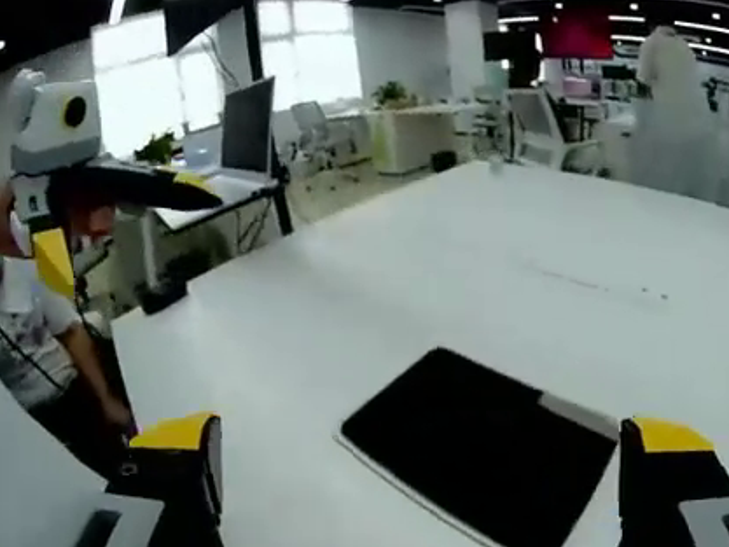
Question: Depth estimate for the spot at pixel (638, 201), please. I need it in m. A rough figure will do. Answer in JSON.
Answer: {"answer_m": 0.72}

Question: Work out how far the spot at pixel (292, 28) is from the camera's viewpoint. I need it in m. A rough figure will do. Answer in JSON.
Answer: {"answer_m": 4.45}

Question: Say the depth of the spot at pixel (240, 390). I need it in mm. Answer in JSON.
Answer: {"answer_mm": 407}

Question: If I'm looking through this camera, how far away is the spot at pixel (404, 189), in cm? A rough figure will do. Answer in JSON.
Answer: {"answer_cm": 101}

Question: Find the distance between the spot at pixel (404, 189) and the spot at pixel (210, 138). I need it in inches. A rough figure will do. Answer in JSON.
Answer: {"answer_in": 150}

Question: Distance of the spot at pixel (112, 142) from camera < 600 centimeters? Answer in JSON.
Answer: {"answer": true}

